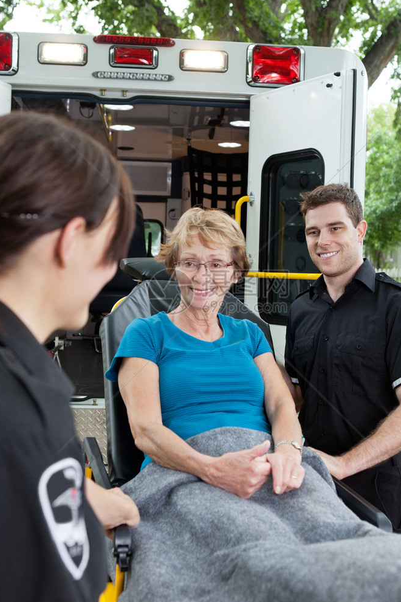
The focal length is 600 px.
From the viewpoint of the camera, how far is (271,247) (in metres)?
3.81

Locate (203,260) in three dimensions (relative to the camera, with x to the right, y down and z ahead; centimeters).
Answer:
(1, -16, 238)

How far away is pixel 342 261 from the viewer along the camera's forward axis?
250cm

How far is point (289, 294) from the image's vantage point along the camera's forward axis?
12.4 ft

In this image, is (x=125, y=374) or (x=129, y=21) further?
(x=129, y=21)

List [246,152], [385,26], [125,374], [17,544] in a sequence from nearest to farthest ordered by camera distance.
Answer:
[17,544] → [125,374] → [246,152] → [385,26]

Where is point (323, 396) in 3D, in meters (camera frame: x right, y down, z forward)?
(0.52, 0.41, 2.53)

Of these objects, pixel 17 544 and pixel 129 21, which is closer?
pixel 17 544

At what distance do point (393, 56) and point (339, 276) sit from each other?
801 centimetres

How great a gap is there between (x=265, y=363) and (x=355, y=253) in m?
0.61

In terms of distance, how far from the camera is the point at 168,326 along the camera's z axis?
7.63 ft

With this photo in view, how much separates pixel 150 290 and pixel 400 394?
1.17 meters

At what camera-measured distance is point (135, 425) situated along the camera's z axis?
6.77 ft

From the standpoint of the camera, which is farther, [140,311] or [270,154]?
[270,154]

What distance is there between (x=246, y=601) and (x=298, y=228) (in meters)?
2.74

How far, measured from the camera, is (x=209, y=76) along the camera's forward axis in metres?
3.59

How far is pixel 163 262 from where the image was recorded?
2721 millimetres

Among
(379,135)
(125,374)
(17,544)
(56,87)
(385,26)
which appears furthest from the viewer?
(379,135)

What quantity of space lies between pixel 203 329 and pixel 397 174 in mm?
18399

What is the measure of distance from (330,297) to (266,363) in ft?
1.48

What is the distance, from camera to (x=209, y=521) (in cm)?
156

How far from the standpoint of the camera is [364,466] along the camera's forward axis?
223 centimetres

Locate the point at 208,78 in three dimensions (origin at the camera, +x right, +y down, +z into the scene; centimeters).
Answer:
(5, -135, 359)
